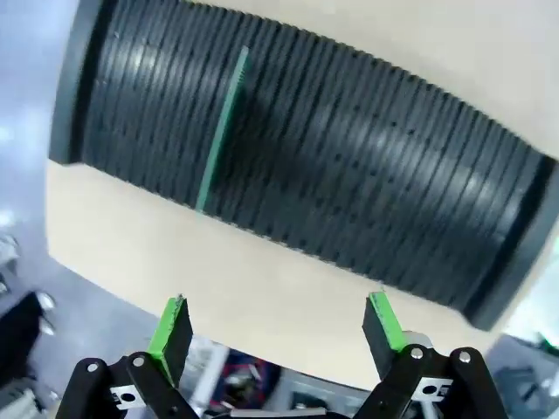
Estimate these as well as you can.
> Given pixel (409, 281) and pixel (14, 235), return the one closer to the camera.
Pixel (409, 281).
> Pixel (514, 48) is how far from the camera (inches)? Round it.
Depth: 8 inches.
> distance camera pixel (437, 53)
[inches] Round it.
Around 9 inches.
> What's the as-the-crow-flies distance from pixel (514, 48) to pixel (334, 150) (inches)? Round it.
It's about 8 inches.
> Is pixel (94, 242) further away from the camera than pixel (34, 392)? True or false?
false
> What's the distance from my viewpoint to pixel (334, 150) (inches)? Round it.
It's 10 inches away.
